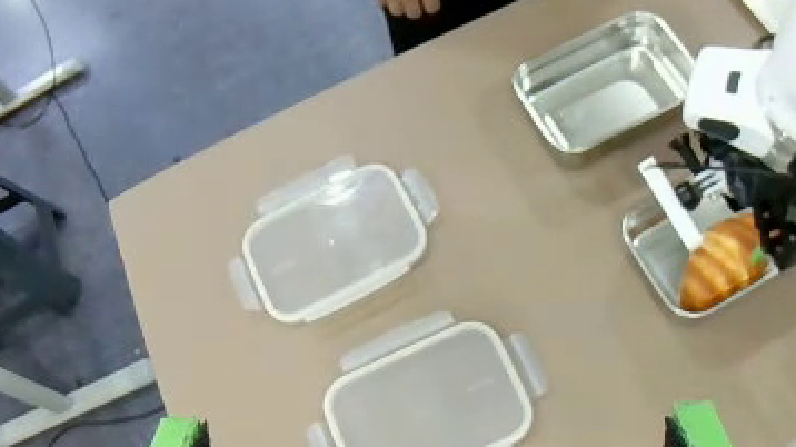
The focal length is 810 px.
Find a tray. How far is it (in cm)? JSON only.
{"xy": [614, 78], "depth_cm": 90.1}
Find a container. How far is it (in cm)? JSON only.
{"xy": [428, 408], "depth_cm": 76.9}
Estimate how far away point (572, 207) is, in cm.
83.8
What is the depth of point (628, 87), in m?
0.893
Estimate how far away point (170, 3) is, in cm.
228.5
